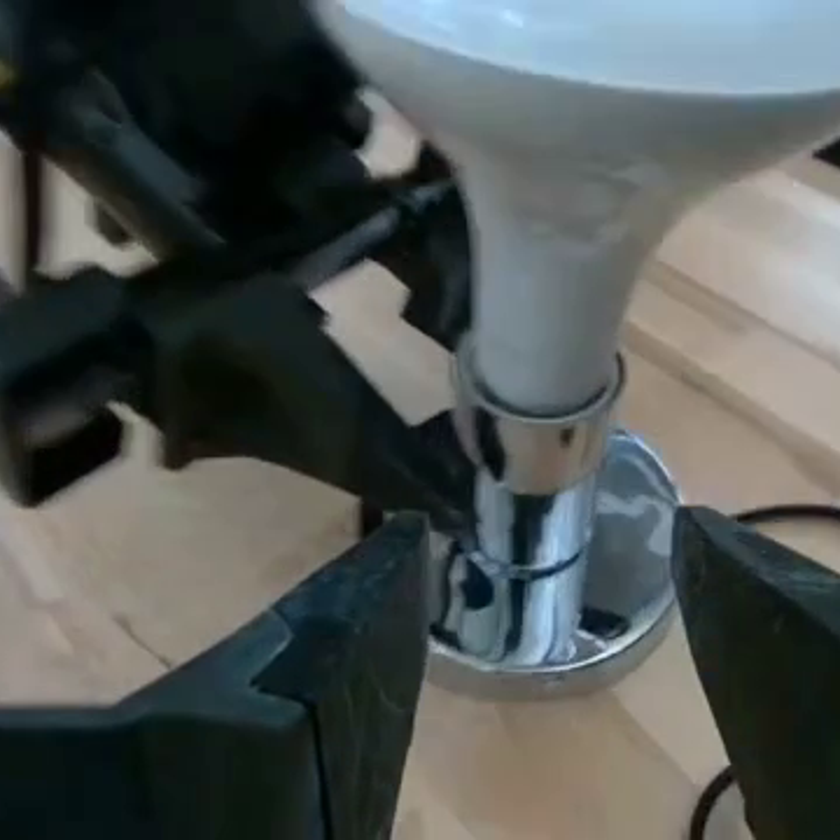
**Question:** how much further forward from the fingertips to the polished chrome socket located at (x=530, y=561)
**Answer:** About 71 mm.

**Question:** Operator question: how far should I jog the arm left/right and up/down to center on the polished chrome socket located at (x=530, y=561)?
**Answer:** Left by 2 mm, down by 45 mm.

